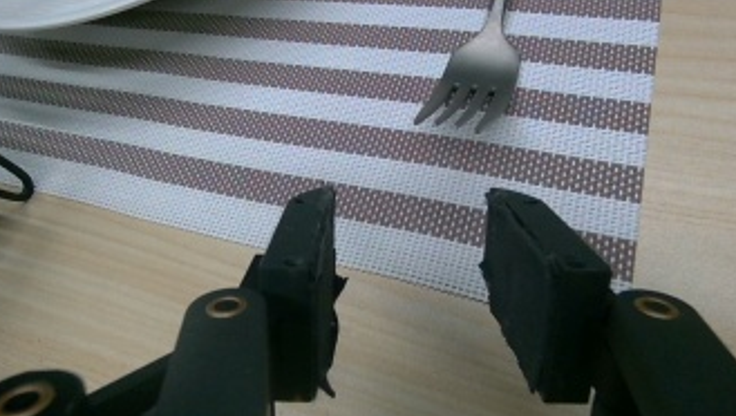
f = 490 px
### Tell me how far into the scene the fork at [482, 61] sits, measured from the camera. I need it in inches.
About 6.3 inches.

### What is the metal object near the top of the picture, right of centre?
It is a fork.

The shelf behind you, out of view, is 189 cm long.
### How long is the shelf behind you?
The shelf is 189 cm long.

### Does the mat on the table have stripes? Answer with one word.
Yes

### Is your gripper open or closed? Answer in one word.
Open

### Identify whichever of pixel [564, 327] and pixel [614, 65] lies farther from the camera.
Pixel [614, 65].

